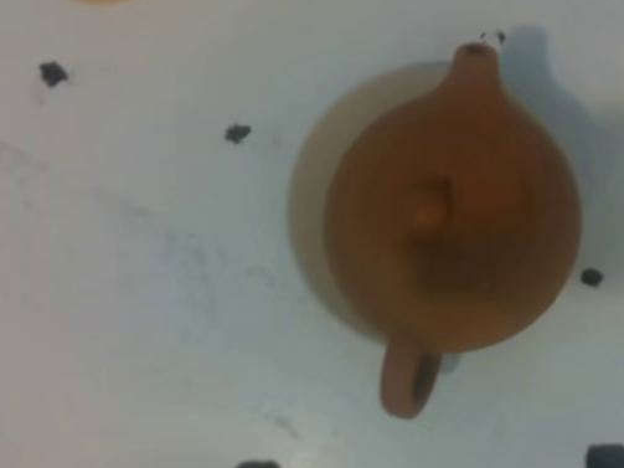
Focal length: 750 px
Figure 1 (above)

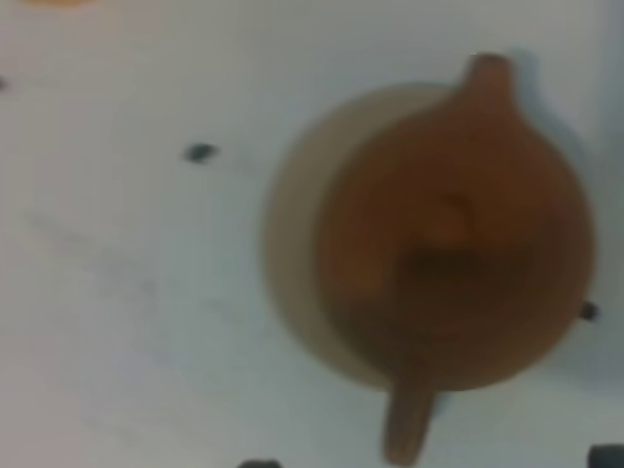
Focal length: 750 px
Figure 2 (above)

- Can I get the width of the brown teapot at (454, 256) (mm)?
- around 82 millimeters
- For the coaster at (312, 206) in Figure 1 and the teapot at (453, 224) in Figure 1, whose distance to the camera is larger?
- the coaster
